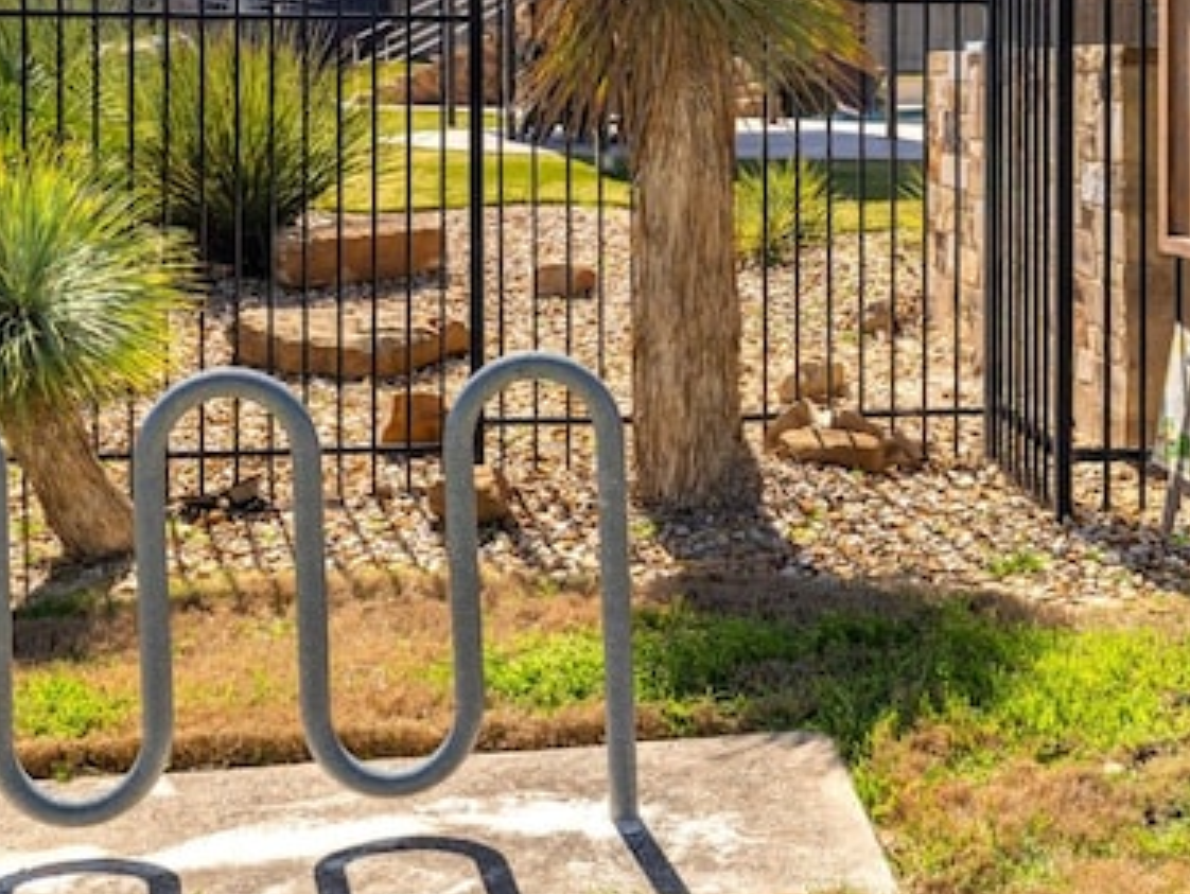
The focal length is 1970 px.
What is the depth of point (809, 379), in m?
8.789
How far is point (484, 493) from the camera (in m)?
6.605
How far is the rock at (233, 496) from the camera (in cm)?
693.8
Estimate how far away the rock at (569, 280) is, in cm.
1106.2
